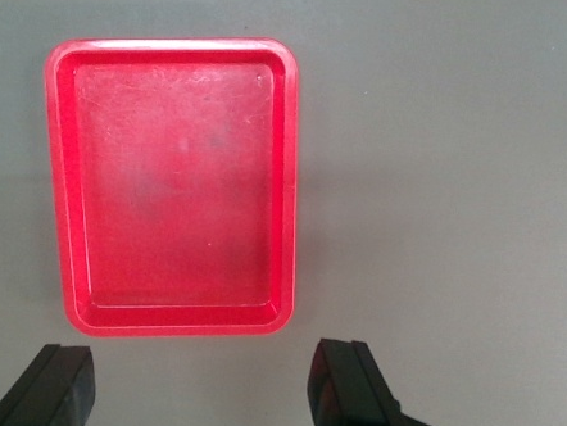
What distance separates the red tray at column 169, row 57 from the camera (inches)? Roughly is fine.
Roughly 20 inches.
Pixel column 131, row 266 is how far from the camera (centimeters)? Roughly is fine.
Roughly 58 centimeters.
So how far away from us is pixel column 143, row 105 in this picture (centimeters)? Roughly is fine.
Roughly 53 centimeters.
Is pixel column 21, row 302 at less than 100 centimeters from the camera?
Yes.
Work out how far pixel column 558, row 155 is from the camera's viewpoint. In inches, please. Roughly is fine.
Roughly 24 inches.
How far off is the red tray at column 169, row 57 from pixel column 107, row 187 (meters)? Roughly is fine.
Roughly 0.16 meters.
